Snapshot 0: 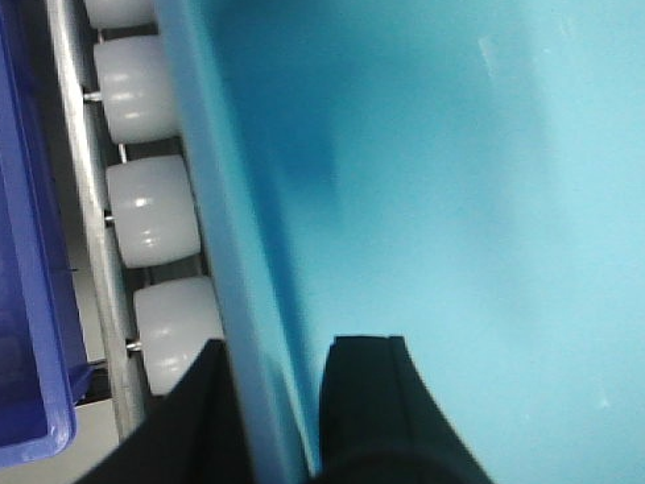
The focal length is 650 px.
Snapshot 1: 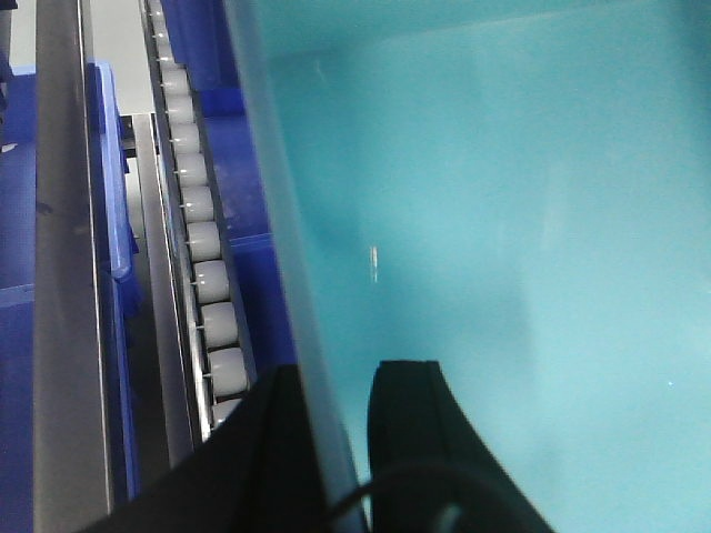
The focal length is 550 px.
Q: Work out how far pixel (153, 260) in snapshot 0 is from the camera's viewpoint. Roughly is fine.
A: Pixel (153, 260) in snapshot 0 appears at a camera distance of 0.21 m.
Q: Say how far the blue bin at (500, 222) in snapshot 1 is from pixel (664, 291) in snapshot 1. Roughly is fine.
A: Measured in 3D, the distance from the blue bin at (500, 222) in snapshot 1 to pixel (664, 291) in snapshot 1 is 0.06 m.
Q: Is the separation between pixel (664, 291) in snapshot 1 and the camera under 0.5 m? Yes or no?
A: Yes
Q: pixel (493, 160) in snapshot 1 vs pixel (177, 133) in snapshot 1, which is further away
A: As for pixel (493, 160) in snapshot 1 and pixel (177, 133) in snapshot 1, the farther away is pixel (177, 133) in snapshot 1.
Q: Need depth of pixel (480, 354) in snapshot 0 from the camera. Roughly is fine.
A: The camera sees pixel (480, 354) in snapshot 0 at a depth of 0.21 m.
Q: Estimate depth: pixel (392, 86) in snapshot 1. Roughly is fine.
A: Pixel (392, 86) in snapshot 1 sits 0.21 m from the camera.
